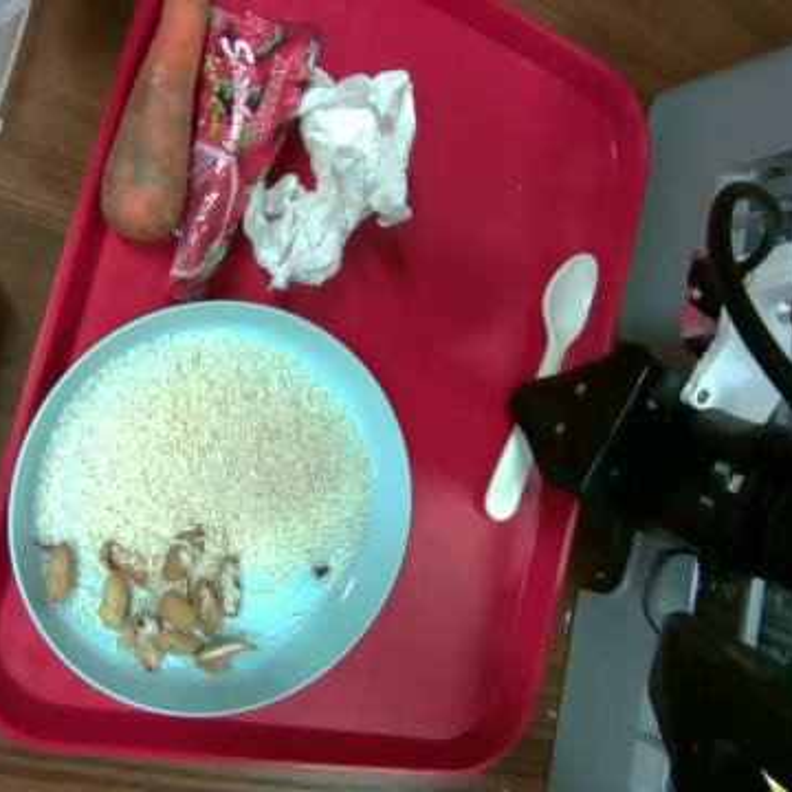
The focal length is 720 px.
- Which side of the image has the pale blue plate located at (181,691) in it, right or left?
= left
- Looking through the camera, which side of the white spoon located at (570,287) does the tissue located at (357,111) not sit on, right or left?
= right
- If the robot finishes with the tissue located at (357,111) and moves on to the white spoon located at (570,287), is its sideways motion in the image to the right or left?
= right
